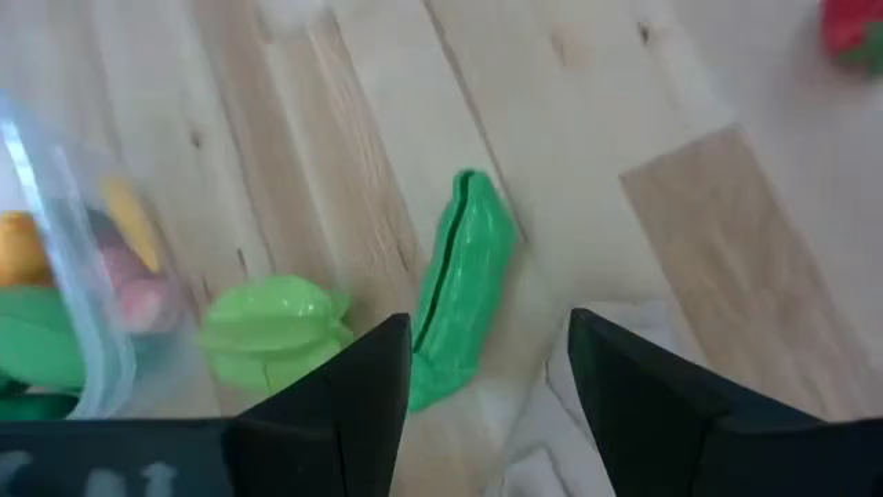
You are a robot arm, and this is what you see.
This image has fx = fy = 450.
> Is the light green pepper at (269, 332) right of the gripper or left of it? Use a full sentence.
To reach the light green pepper at (269, 332), the hand has to go left.
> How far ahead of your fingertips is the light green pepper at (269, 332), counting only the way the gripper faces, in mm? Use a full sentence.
For the fingertips to be even with the light green pepper at (269, 332), the arm must advance 58 mm.
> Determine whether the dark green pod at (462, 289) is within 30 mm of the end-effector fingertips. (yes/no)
no
